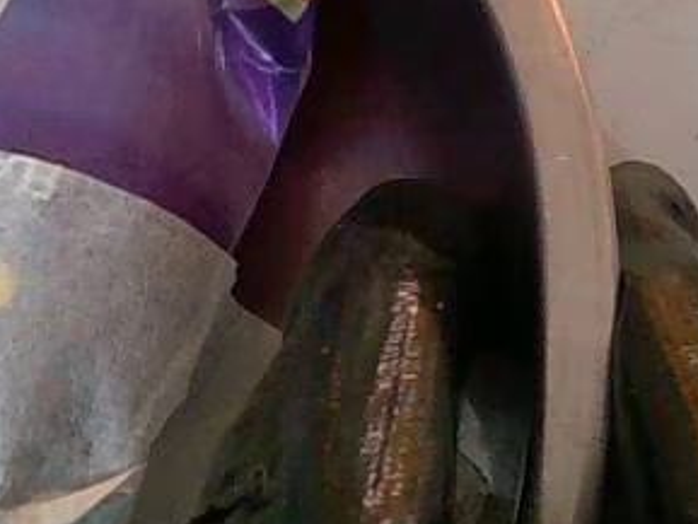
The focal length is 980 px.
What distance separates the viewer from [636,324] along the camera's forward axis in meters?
0.071

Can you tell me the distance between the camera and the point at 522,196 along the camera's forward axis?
86 millimetres

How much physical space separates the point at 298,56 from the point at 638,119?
0.039 metres

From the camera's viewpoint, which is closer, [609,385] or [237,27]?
[609,385]

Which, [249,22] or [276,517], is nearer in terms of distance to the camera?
[276,517]

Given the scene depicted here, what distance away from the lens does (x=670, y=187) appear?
0.324 ft

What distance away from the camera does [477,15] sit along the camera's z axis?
0.102 metres

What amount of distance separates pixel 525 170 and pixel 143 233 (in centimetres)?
3.5

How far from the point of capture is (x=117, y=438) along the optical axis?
8.9 cm

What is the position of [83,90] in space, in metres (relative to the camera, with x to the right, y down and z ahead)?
(-0.025, -0.016, 0.092)

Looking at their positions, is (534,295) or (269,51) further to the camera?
(269,51)

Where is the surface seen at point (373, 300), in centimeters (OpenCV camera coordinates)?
(0.2, 0.3, 7.1)

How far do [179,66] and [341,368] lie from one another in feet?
0.141

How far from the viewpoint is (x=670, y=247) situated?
83 mm

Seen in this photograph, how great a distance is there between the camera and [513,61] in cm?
9.3

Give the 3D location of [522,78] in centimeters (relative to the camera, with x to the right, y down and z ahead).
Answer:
(1.7, -1.8, 9.2)

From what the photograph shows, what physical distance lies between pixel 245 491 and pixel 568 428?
0.024 m

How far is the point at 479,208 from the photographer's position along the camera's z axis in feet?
0.307

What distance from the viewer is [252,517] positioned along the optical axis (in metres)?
0.063

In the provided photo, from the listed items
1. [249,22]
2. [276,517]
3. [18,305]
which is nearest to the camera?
[276,517]

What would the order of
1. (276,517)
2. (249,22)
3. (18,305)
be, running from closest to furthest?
(276,517) → (18,305) → (249,22)
